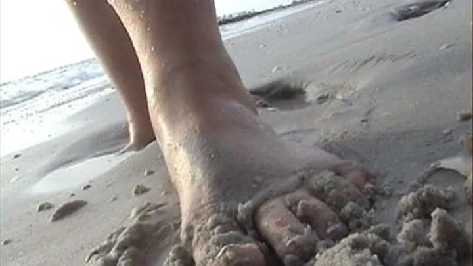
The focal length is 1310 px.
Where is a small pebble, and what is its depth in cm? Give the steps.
Pixel: (67, 209)
Opposite edges: (49, 219), (85, 200)
Size in the image = √((85 − 49)² + (219 − 200)²) = 41 px
Real size ≈ 2.5 cm
Distance from the camera = focal length × real size ÷ size in the image = 1310 × 2.5 ÷ 41 = 79.9 cm
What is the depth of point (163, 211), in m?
0.706
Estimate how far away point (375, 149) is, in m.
0.686
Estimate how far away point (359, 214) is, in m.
0.599
